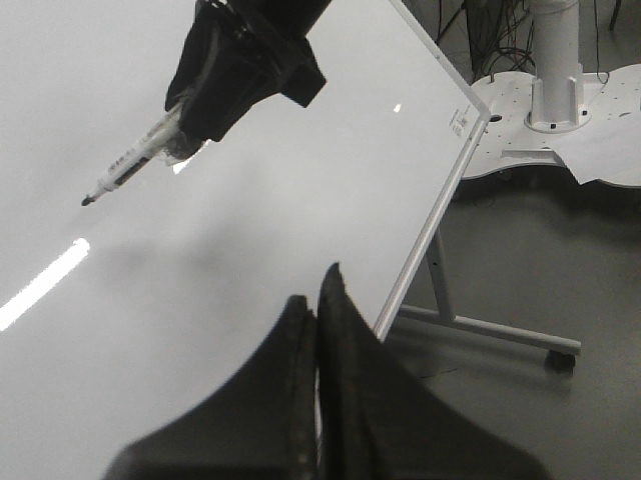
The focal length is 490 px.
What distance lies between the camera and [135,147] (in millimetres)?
322

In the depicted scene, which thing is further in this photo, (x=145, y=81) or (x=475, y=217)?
(x=475, y=217)

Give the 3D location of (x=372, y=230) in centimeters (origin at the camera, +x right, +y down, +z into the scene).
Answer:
(5.6, 1.4, 54.3)

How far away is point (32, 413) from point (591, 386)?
46.64 inches

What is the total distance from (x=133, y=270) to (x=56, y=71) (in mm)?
174

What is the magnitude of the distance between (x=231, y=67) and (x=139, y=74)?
0.635ft

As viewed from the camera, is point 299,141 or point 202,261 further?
point 299,141

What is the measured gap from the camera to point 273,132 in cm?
50.7

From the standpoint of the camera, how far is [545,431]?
1.097 m

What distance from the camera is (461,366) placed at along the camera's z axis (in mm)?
1280

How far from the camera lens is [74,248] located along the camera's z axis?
1.210ft

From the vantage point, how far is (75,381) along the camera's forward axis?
0.342 m

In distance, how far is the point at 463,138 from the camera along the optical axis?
693mm

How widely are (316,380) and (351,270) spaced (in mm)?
414

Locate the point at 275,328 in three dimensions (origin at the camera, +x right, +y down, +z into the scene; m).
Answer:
(-0.009, 0.023, 0.103)

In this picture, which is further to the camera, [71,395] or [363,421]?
[71,395]

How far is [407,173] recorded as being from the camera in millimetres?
604

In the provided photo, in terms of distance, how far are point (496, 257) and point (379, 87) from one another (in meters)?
1.055

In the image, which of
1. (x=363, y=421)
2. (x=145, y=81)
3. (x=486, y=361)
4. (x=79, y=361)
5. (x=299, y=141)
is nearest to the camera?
(x=363, y=421)

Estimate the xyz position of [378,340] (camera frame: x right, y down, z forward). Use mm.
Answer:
(11, 23, 94)

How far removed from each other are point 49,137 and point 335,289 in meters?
0.351

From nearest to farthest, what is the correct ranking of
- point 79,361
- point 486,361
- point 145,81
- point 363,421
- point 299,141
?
point 363,421 → point 79,361 → point 145,81 → point 299,141 → point 486,361

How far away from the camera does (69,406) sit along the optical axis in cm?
33.5
